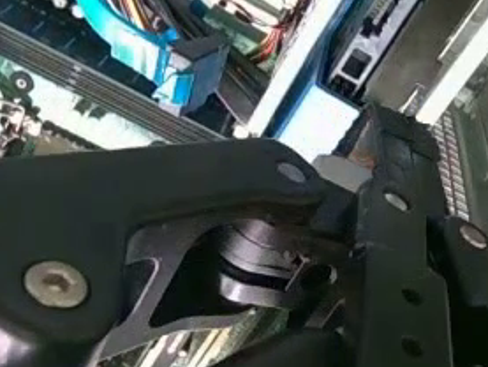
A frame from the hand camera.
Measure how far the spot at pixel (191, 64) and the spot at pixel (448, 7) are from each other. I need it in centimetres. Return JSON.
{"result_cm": 7.1}
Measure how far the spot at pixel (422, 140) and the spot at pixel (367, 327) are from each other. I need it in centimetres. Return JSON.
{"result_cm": 7.6}
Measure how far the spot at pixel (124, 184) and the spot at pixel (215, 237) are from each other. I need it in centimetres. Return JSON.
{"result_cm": 2.1}
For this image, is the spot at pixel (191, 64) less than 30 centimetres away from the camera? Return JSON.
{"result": true}
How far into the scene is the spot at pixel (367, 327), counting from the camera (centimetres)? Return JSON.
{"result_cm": 8.1}
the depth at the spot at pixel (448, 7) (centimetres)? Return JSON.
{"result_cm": 17.3}
